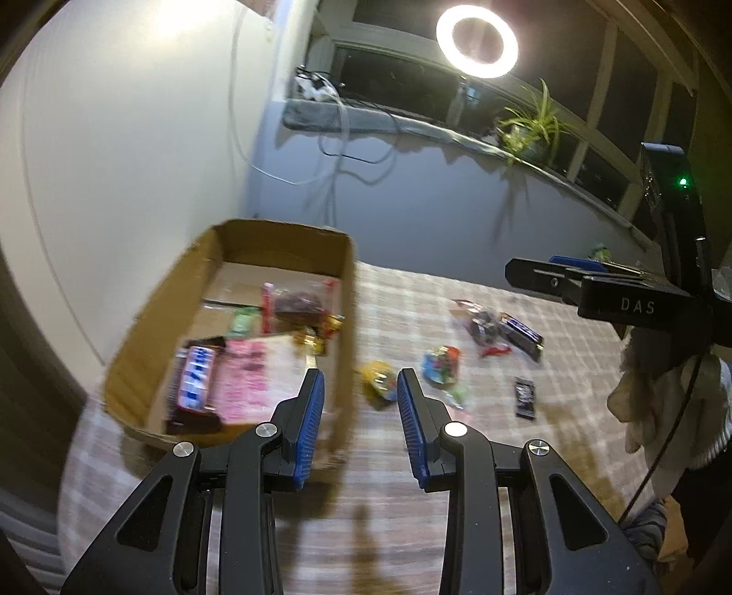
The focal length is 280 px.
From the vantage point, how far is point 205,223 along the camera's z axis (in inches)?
16.50

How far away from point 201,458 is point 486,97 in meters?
1.65

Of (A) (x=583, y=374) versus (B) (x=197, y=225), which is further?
(B) (x=197, y=225)

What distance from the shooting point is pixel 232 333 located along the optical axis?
0.25 meters

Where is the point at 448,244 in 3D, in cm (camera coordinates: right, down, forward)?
(26.1, -18.3, 81.3)

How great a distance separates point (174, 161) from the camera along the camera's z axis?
0.892 feet

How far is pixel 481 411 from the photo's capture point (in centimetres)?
25.0

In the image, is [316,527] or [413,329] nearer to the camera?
[316,527]

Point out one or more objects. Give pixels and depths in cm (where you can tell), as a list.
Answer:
- cardboard box (151, 321): 18.6 cm
- red-edged clear bag (298, 305)
- pink packet (247, 389): 17.2 cm
- blue-and-white chocolate bar (197, 385): 14.7 cm

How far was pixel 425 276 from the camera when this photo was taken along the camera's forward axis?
409mm

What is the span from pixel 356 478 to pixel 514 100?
170.8 centimetres

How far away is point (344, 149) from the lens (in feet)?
2.08

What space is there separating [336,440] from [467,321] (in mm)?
242

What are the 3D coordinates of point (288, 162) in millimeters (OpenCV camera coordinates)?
(-189, -371, 649)

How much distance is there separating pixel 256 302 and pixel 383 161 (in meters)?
0.54

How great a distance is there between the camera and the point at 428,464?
7.1cm

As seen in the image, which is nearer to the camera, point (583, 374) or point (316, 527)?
point (316, 527)

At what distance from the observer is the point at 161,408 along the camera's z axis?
0.18m
